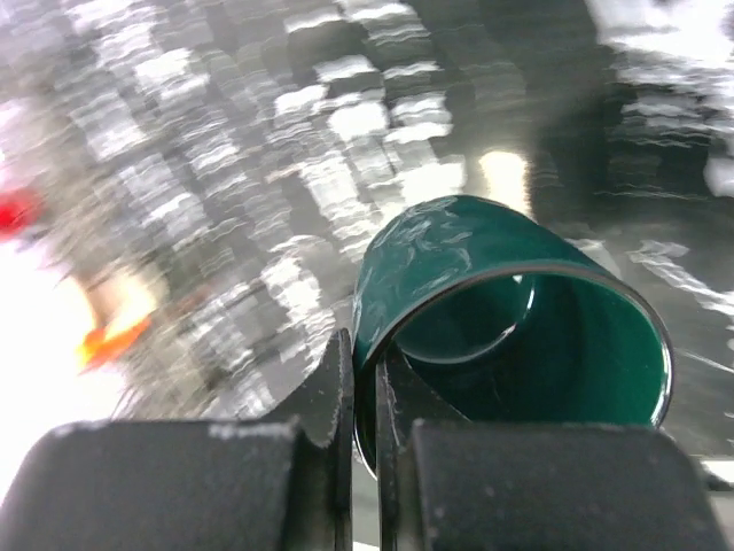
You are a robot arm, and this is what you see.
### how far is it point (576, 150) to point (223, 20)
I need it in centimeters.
25.9 cm

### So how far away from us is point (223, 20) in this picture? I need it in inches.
12.5 in

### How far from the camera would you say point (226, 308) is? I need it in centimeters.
48.1 cm

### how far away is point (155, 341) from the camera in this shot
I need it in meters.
0.641 m

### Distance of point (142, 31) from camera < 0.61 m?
Yes

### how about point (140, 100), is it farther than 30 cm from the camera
Yes

